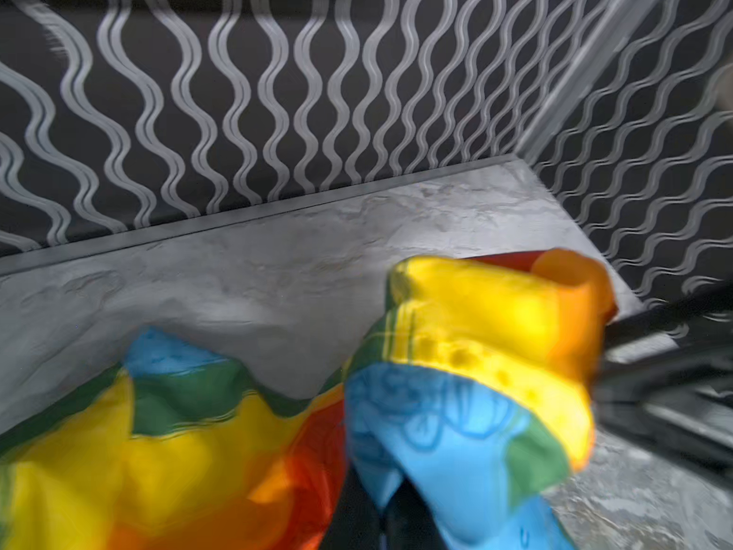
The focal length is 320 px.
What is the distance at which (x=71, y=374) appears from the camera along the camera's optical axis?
32.1 cm

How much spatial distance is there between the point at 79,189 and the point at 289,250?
22.5cm

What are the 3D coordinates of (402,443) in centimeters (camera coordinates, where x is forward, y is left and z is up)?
(7.2, -0.8, -3.5)

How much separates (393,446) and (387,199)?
1.527ft

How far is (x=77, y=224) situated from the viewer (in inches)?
15.21

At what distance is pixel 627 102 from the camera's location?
49.7 cm

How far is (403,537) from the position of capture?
0.204ft

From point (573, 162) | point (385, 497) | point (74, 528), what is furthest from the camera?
point (573, 162)

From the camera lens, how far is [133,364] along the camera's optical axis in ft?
0.91

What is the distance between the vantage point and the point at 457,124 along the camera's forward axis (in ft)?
1.73

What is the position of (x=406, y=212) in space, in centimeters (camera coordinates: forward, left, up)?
(50.5, -6.6, 9.6)

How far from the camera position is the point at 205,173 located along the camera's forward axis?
40.3 cm

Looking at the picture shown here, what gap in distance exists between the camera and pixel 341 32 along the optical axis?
13.26 inches

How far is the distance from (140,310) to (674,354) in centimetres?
42.9

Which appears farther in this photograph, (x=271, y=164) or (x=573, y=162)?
(x=573, y=162)

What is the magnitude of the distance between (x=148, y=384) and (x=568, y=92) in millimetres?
748

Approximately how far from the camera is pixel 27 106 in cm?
28.5

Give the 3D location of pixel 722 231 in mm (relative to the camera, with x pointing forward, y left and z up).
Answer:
(431, -529, 60)

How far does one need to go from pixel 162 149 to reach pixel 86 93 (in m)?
0.07

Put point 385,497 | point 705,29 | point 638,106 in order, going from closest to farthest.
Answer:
point 385,497, point 705,29, point 638,106

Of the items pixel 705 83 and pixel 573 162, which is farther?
pixel 573 162

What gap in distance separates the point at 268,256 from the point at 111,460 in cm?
24.3

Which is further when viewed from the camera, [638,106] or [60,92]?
[638,106]
